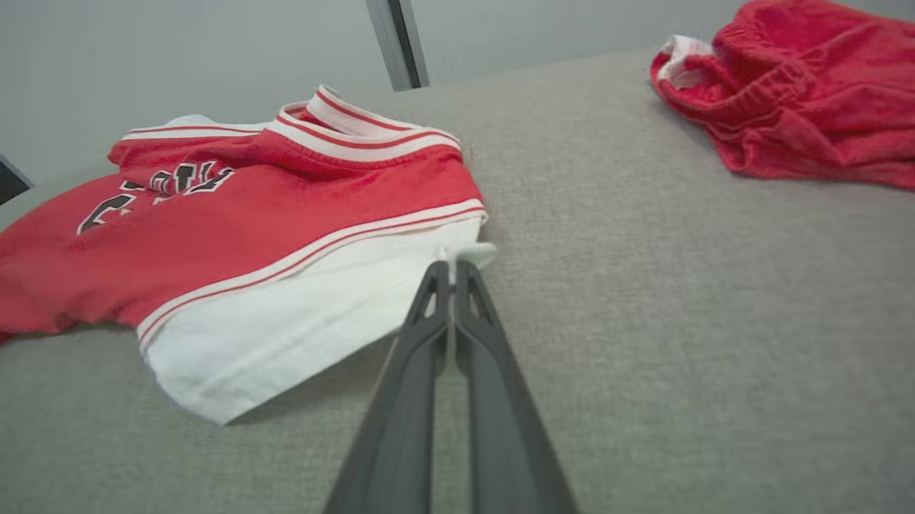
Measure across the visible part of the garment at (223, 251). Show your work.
Actual span ≈ 21.3 cm
Edges: (95, 321), (444, 132)
Span in the image = √((444 - 95)² + (321 - 132)²) = 397 px
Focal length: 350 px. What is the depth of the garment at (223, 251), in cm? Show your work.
Distance = focal length × actual span / span in the image = 350 × 21.3 / 397 = 18.8 cm
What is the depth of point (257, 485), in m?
0.117
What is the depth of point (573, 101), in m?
0.259
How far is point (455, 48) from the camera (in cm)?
61.8
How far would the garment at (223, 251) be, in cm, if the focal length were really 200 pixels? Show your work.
Distance = focal length × actual span / span in the image = 200 × 21.3 / 397 = 10.7 cm
